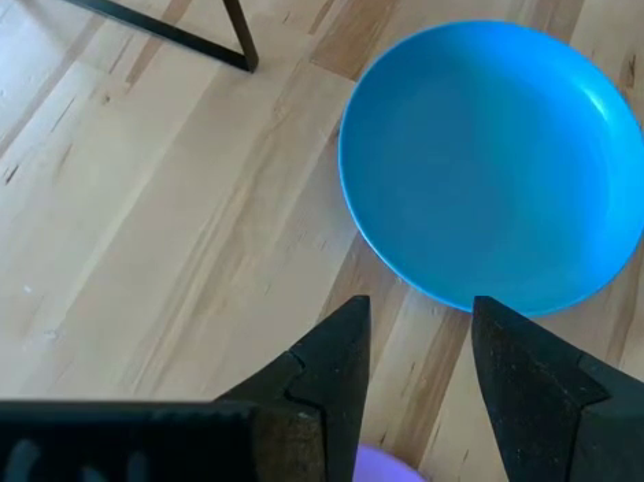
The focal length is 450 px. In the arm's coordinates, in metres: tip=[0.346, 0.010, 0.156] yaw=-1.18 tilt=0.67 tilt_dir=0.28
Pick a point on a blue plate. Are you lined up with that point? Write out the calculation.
Blue plate: at (495, 166)
Going straight down, the gripper lands at: (380, 356)
Offset right in the image: about 0.077 m
Offset up in the image: about 0.125 m
Image right, in the arm's axes = (cos(yaw), sin(yaw)) = (cos(-1.18), sin(-1.18)) = (0.381, -0.925)
Image up, in the arm's axes = (-sin(yaw), cos(yaw)) = (0.925, 0.381)
Move = offset right * image right + offset up * image up = 0.077 * (0.381, -0.925) + 0.125 * (0.925, 0.381) = (0.145, -0.024) m
New position = tip + move = (0.346, 0.010) + (0.145, -0.024) = (0.491, -0.014) m
Distance to move = sqrt(0.145^2 + (-0.024)^2) = 0.147 m
Lined up (within 0.02 m)? 0.147 >= 0.02, so no
